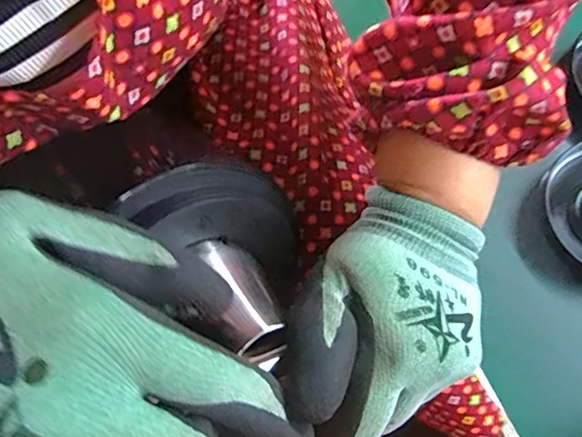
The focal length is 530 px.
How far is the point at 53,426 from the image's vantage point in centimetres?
13.2

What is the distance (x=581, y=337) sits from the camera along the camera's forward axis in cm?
38.4

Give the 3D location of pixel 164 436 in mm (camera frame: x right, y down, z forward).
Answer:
(-36, 64, 156)

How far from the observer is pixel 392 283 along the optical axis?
0.718 feet

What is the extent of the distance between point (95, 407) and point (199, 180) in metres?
0.114

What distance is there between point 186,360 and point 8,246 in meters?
0.057

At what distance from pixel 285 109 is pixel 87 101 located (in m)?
0.152

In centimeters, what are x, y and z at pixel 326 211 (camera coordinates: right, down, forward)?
(2.2, -0.3, 30.5)

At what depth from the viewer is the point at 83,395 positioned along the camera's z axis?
0.456ft

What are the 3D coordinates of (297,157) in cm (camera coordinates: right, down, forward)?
(0.6, -3.5, 32.2)

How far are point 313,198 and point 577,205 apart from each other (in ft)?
0.819

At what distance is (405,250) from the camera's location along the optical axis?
0.765 feet

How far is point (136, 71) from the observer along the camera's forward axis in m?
0.233

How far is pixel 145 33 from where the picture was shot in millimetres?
220

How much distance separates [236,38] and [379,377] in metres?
0.258

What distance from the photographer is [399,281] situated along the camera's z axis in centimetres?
22.0

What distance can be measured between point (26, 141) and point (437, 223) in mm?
182

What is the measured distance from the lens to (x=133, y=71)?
9.11 inches
